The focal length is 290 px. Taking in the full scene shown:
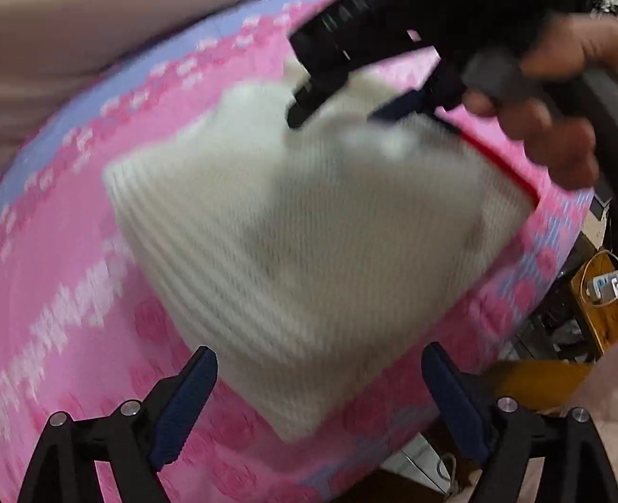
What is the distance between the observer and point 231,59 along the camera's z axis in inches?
13.81

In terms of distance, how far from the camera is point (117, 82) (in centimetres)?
38.4

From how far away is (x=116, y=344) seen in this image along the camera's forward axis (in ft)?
0.633

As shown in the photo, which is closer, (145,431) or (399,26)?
(145,431)

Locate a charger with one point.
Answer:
(601, 284)

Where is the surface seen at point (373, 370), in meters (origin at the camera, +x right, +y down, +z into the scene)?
(0.037, 0.068, 0.154)

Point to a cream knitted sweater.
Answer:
[299,252]

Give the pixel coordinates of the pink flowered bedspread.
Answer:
[64,317]

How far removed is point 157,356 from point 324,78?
0.216m

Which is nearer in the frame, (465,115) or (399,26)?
(399,26)

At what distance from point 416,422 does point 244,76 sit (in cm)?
40.8

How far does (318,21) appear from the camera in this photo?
99 millimetres

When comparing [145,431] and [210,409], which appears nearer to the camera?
[145,431]

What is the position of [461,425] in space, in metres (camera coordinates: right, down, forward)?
(0.045, 0.051, 0.066)

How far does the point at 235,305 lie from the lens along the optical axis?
5.67 inches

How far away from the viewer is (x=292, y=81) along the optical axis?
245 mm

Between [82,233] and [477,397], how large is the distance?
34.9 centimetres

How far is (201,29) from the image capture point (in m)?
0.416

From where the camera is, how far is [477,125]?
257mm

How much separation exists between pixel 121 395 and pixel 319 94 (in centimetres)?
25.6
